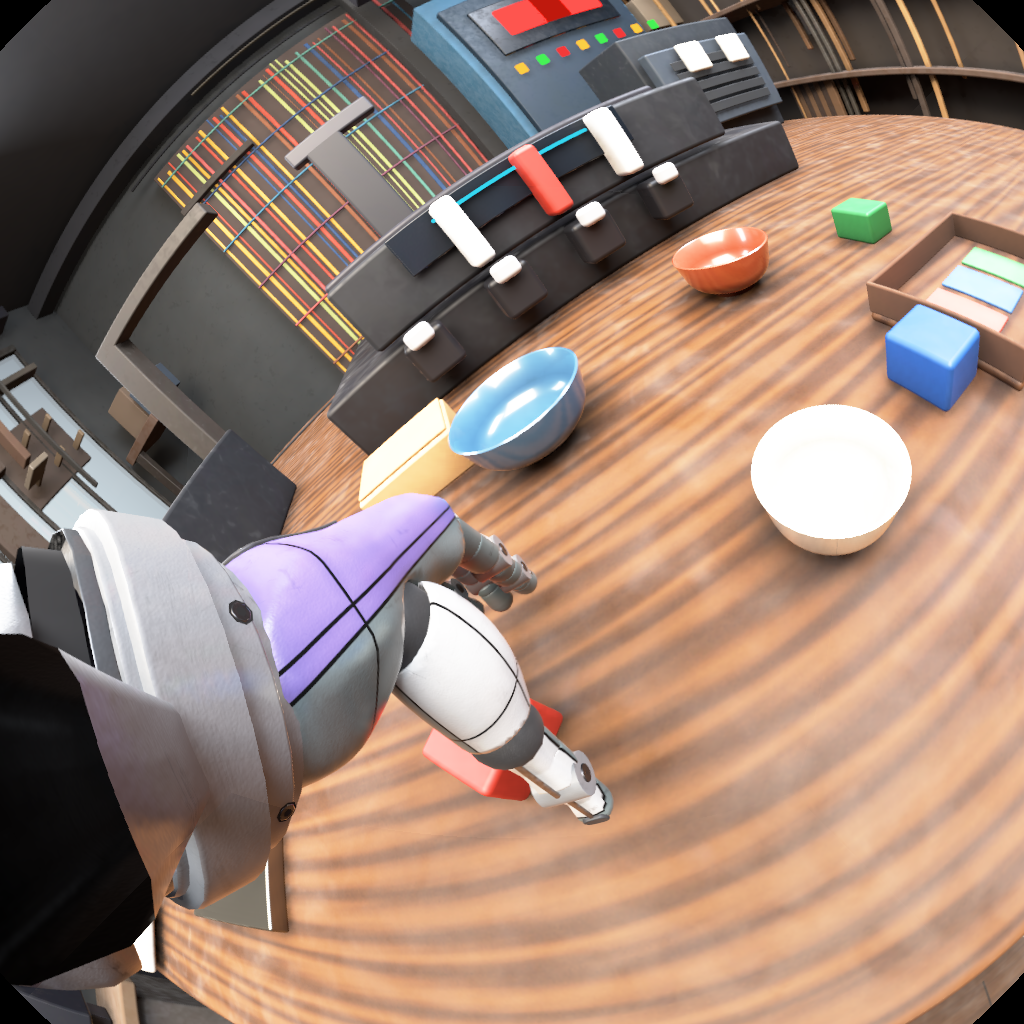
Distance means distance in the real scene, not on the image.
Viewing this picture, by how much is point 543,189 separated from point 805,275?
30.7cm

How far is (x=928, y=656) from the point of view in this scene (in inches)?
3.87

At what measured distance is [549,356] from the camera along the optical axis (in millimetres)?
344

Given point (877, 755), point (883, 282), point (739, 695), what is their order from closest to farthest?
point (877, 755) < point (739, 695) < point (883, 282)

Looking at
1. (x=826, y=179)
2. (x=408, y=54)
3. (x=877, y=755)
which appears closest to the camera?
(x=877, y=755)

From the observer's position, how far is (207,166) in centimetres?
136.7

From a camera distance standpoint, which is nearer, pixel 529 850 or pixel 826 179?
pixel 529 850

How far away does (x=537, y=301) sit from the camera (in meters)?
0.470

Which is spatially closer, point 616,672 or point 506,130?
point 616,672

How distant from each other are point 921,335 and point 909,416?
0.158ft

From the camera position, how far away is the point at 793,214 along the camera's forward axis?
0.347m

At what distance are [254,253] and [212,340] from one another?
0.681m

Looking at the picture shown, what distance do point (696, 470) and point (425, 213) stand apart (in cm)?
42.7

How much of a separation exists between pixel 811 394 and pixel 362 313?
48.7 centimetres

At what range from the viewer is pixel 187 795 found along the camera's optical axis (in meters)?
0.018

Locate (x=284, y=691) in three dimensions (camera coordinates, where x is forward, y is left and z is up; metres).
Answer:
(0.050, 0.033, -0.026)

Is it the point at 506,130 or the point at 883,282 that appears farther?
the point at 506,130

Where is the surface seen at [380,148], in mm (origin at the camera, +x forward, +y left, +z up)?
(1673, 764, 2112)

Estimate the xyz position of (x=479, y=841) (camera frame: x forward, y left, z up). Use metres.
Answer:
(0.165, 0.017, -0.168)

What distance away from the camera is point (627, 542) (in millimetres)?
234

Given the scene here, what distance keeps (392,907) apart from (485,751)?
0.188 m

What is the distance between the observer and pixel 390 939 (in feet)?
0.457

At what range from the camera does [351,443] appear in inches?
28.92
